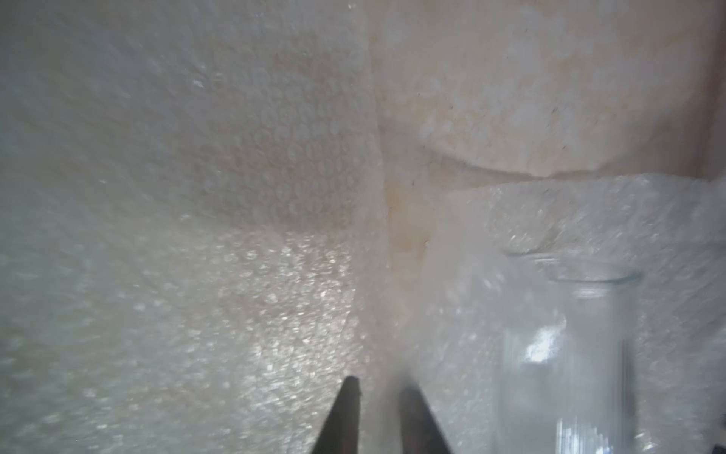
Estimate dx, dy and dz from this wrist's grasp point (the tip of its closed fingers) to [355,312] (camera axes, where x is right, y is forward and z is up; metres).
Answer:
(-0.007, 0.071, 0.001)

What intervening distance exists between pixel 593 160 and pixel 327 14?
19.8cm

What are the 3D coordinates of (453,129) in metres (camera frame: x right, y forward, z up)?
(0.054, 0.157, 0.059)

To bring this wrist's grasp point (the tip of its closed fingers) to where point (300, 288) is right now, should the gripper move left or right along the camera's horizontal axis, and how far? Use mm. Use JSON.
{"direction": "left", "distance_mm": 41}

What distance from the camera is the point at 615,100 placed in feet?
0.578

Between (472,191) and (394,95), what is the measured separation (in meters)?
0.076

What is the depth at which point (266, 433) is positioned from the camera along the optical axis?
0.171 meters

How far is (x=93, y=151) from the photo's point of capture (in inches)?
4.82

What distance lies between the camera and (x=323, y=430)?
69 millimetres

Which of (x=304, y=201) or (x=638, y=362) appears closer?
(x=304, y=201)

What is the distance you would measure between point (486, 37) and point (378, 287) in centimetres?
15.6

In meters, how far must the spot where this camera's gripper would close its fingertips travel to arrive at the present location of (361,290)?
0.070

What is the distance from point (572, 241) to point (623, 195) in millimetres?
55

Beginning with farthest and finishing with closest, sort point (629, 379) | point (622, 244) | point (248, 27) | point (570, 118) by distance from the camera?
point (629, 379) → point (622, 244) → point (570, 118) → point (248, 27)

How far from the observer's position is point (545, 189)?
178 mm

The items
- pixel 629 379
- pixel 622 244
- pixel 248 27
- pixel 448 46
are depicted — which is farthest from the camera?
pixel 629 379

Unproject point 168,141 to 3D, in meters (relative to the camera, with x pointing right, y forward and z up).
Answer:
(-0.100, 0.128, 0.043)

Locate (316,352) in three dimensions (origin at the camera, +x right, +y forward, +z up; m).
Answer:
(-0.033, 0.169, -0.075)

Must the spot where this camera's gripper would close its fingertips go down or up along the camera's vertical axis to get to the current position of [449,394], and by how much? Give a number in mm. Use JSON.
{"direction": "down", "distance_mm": 62}

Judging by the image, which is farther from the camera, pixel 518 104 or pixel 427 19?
pixel 518 104

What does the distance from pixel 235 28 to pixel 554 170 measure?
0.210m

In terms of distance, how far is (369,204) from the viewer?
15.3cm

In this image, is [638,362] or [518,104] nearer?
[518,104]

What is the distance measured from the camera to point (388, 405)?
0.594 ft

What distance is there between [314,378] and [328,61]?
183 millimetres

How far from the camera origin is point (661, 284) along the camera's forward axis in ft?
0.704

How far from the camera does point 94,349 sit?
13.8 centimetres
